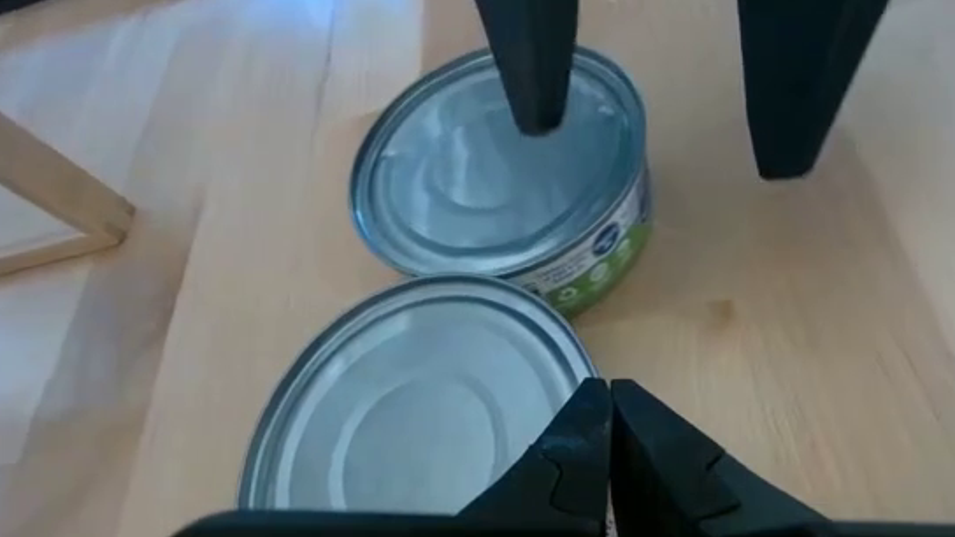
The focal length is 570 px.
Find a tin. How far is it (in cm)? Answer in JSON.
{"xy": [481, 199], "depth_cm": 14.7}
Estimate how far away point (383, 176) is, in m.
0.158
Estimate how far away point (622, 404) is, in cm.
9.1
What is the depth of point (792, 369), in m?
0.138
